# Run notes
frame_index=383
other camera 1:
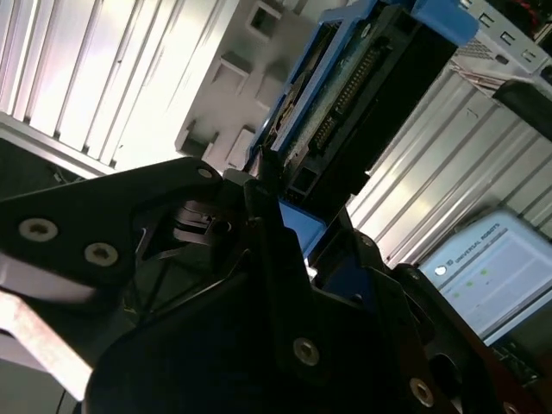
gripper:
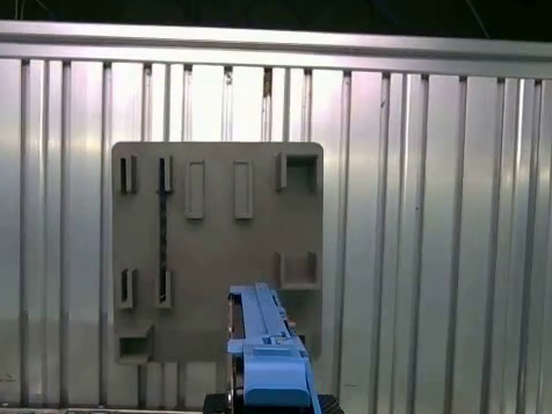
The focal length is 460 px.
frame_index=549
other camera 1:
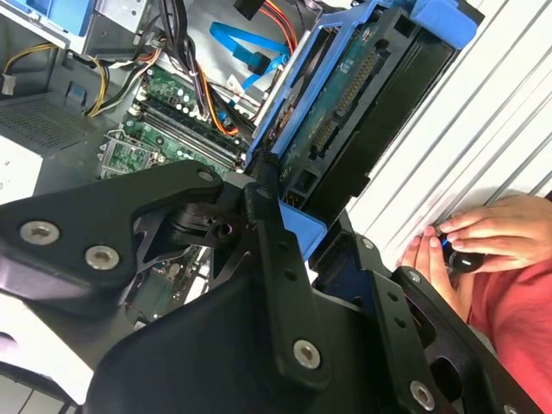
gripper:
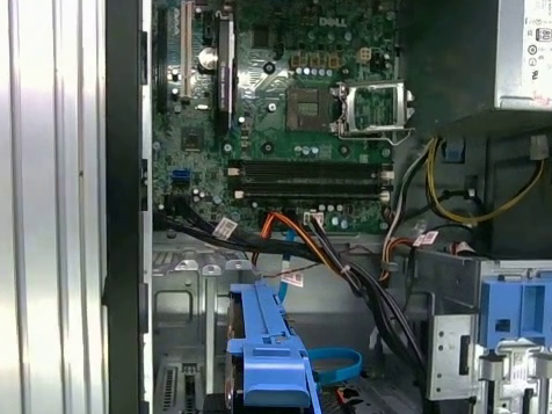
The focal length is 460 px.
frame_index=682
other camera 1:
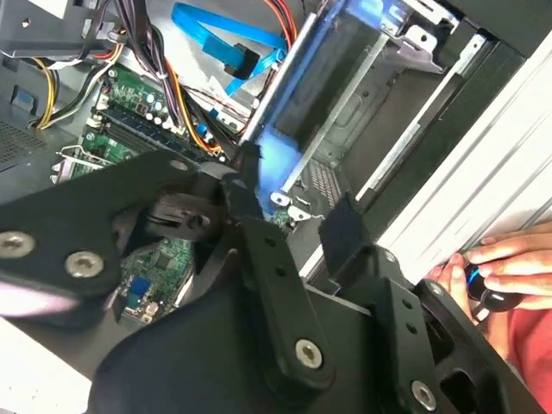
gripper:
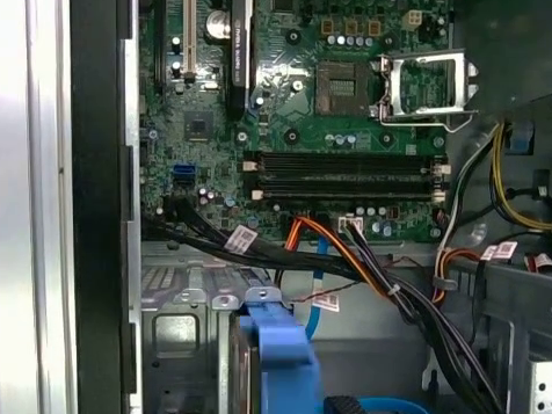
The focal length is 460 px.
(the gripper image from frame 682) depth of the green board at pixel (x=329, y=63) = 365 millimetres.
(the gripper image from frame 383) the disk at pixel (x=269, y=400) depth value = 121 millimetres.
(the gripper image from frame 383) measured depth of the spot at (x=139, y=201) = 442 millimetres.
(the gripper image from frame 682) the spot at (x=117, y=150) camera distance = 188 millimetres.
